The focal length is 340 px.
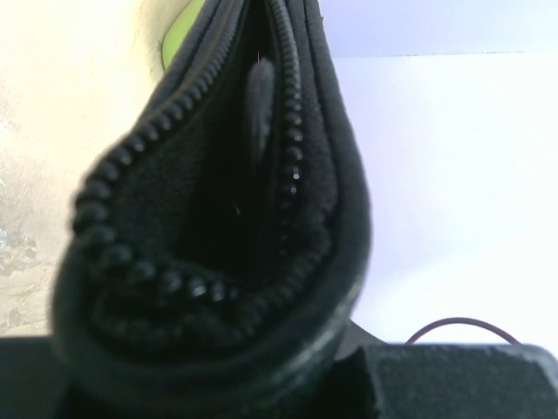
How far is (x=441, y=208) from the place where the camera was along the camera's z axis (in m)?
0.753

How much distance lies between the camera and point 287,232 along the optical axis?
0.068 meters

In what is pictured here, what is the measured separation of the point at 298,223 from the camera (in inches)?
2.64

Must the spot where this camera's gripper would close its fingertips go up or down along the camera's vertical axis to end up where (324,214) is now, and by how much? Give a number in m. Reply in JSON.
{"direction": "up", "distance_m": 0.024}

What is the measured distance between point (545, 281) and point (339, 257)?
0.818 meters

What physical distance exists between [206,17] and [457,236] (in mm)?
770

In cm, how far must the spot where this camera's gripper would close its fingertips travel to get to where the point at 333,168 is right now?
8.7

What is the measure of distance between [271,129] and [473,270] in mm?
777

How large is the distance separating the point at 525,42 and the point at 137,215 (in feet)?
2.942

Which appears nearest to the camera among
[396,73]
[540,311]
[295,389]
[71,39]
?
[295,389]

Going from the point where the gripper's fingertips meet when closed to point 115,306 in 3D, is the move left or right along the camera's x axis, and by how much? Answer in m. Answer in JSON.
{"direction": "left", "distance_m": 0.019}

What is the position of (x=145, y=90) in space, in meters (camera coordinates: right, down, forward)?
(-0.216, -0.189, 0.523)

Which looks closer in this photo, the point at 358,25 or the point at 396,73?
the point at 358,25

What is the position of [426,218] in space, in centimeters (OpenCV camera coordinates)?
(32.0, 1.4, 76.1)

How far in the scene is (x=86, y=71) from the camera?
43.0cm

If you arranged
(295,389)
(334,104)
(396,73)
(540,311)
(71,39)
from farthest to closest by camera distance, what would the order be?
(396,73) > (540,311) > (71,39) > (334,104) > (295,389)

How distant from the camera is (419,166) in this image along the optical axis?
0.774 metres

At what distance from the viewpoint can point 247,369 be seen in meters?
0.053

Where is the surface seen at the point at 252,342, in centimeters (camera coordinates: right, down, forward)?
(-0.5, 2.1, 5.5)

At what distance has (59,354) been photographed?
32 mm

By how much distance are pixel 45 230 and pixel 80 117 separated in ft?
0.488

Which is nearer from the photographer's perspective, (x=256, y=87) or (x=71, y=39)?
(x=256, y=87)

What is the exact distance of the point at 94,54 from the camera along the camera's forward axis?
435 mm

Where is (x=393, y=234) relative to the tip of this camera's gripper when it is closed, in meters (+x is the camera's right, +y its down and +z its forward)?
(0.259, 0.026, 0.634)

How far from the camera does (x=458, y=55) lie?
0.765m

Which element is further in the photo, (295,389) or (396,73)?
(396,73)
